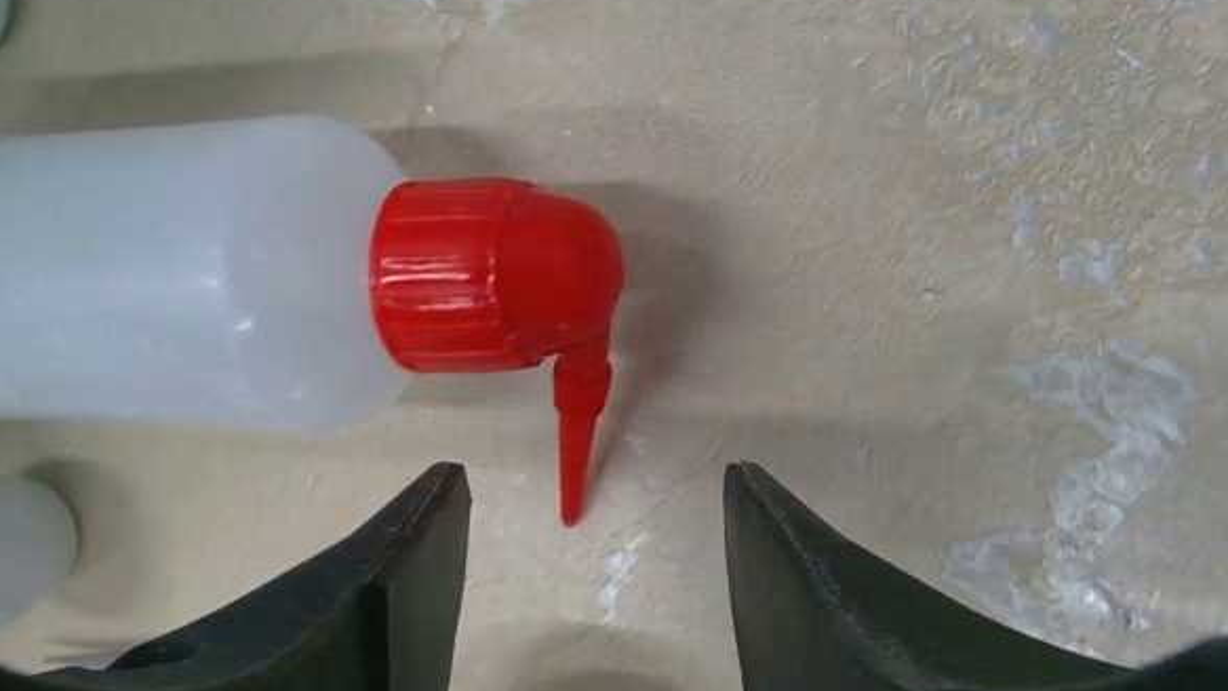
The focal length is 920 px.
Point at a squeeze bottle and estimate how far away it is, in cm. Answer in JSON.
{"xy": [205, 272], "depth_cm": 15.4}
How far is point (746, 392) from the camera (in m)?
0.18
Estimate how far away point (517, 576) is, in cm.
20.3
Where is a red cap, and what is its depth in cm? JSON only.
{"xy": [498, 262], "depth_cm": 14.5}
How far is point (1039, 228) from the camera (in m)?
0.16
